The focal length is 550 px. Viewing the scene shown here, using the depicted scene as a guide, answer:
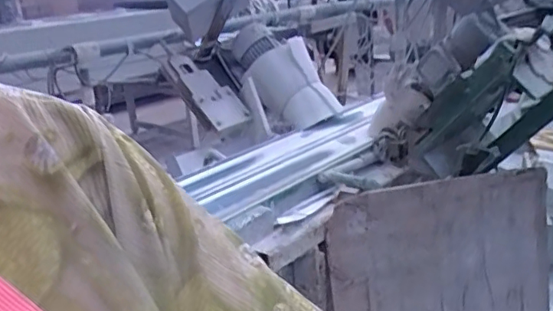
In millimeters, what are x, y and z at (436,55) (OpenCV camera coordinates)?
(418, -262, 1430)

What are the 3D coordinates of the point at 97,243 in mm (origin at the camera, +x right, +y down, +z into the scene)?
(-61, 30, 185)

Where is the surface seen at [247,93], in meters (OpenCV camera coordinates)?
(-0.101, -0.214, 1.877)

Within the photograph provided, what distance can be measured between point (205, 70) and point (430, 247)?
99.5 centimetres

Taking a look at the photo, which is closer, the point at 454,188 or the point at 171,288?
the point at 171,288

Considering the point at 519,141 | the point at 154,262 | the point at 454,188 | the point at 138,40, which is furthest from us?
the point at 138,40

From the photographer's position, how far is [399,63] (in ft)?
7.791

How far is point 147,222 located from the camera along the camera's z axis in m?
0.204

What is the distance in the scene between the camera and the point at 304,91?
1866mm

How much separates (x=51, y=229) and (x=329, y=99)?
1701 mm

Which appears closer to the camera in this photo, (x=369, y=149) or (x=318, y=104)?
(x=369, y=149)

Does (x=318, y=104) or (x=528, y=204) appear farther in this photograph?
(x=318, y=104)

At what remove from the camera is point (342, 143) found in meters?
1.685

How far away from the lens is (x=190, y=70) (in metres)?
1.888

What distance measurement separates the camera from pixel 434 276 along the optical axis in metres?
1.354

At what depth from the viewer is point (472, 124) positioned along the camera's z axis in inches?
59.25

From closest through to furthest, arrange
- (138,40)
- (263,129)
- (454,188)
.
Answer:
(454,188) < (263,129) < (138,40)

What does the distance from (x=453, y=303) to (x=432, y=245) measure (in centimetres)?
18.0

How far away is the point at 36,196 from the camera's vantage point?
0.182m

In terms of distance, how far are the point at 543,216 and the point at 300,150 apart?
71.7cm

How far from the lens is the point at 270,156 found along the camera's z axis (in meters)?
1.739

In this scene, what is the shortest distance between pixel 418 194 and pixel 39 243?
117.9cm

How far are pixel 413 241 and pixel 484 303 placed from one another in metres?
0.258
